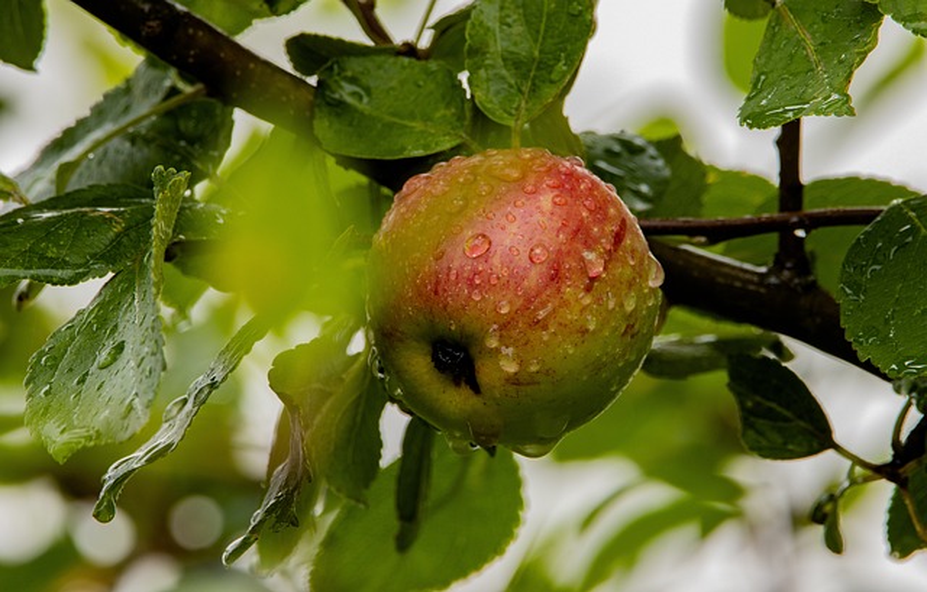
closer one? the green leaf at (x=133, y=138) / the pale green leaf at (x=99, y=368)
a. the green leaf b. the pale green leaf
b
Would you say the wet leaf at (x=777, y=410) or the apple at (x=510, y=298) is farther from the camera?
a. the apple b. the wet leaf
b
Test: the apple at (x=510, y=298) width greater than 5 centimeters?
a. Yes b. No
a
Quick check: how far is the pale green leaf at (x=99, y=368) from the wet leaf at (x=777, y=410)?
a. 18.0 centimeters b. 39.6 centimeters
a
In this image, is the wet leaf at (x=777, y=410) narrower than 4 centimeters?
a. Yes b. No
a
